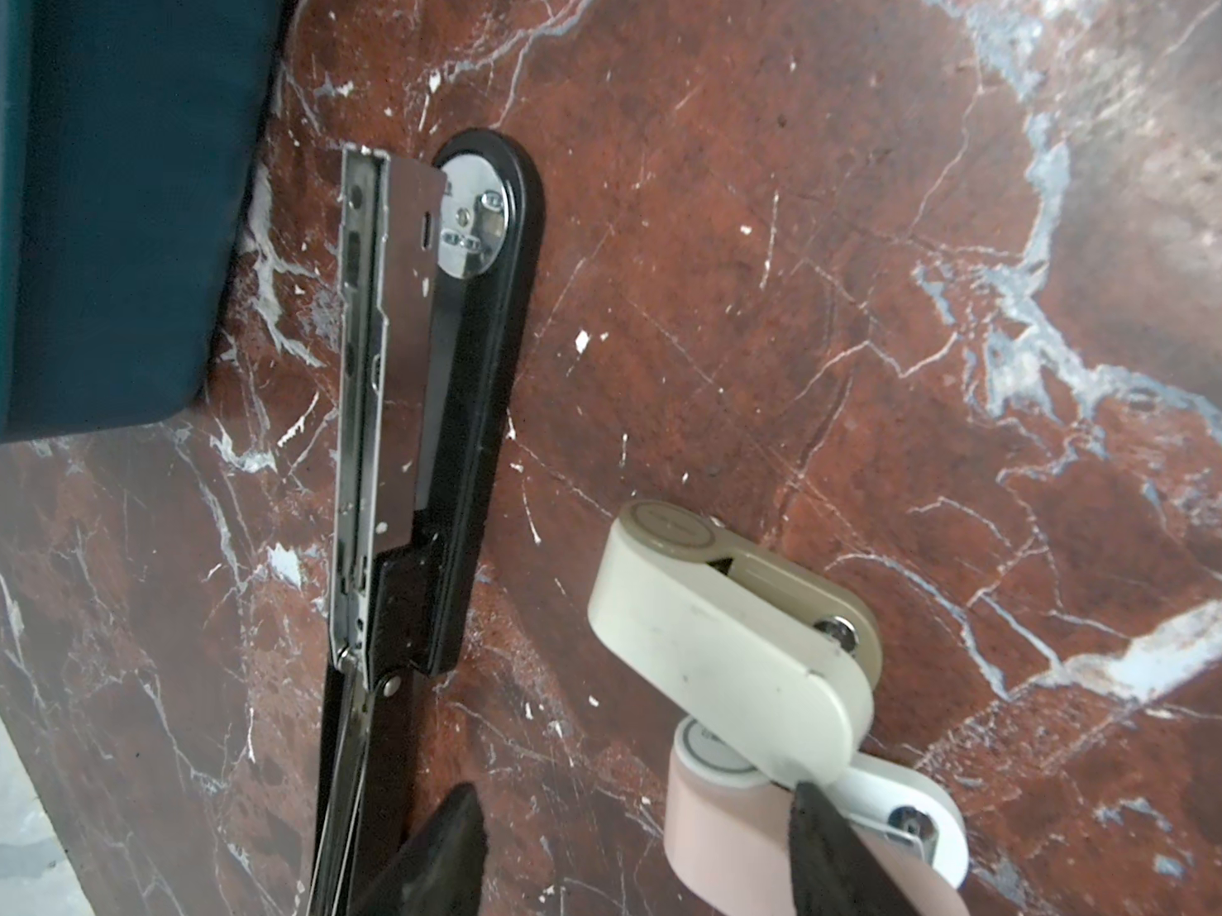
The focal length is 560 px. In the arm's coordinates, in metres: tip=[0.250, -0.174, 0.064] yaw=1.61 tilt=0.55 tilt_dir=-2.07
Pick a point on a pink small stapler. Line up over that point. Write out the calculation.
Pink small stapler: at (731, 850)
Where the gripper would land: (737, 661)
Offset right in the picture ~ 0.010 m
Offset up in the picture ~ -0.022 m
Picture right, in the arm's axes = (cos(yaw), sin(yaw)) = (cos(1.61), sin(1.61)) = (-0.039, 0.999)
Picture up, in the arm's axes = (-sin(yaw), cos(yaw)) = (-0.999, -0.039)
Move = offset right * picture right + offset up * picture up = 0.010 * (-0.039, 0.999) + (-0.022) * (-0.999, -0.039) = (0.022, 0.011) m
Target = tip + move = (0.250, -0.174) + (0.022, 0.011) = (0.272, -0.163) m
Distance to move = sqrt(0.022**2 + 0.011**2) = 0.025 m
Lined up to begin with (within 0.02 m)? 0.025 >= 0.02, so no
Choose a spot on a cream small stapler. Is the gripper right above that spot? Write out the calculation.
Cream small stapler: at (723, 635)
Where the gripper would land: (737, 661)
Offset right in the picture ~ 0.008 m, after correcting for the viewing angle (in raw pixels, the point is left of the landing spot)
Offset up in the picture ~ 0.024 m
Picture right, in the arm's axes = (cos(yaw), sin(yaw)) = (cos(1.61), sin(1.61)) = (-0.039, 0.999)
Picture up, in the arm's axes = (-sin(yaw), cos(yaw)) = (-0.999, -0.039)
Move = offset right * picture right + offset up * picture up = 0.008 * (-0.039, 0.999) + 0.024 * (-0.999, -0.039) = (-0.024, 0.007) m
Target = tip + move = (0.250, -0.174) + (-0.024, 0.007) = (0.226, -0.167) m
Distance to move = sqrt((-0.024)**2 + 0.007**2) = 0.025 m
Lined up (within 0.02 m)? 0.025 >= 0.02, so no
